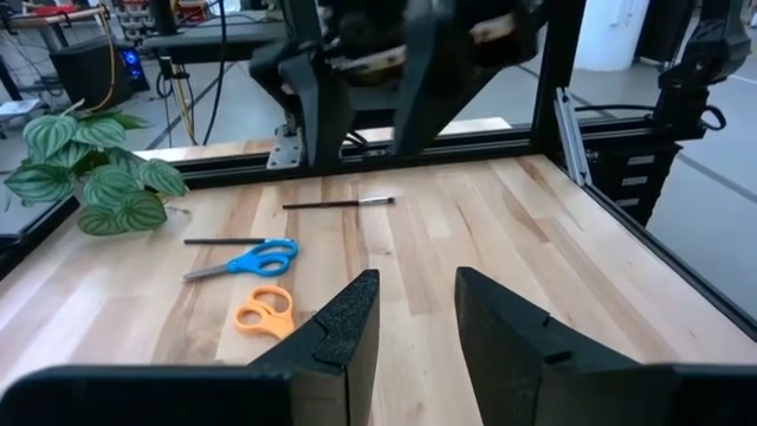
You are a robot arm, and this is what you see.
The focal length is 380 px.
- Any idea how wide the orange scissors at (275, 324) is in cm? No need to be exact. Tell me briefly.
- roughly 6cm
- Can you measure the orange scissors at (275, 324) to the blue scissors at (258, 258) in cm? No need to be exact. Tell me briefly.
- About 10cm, straight-line.
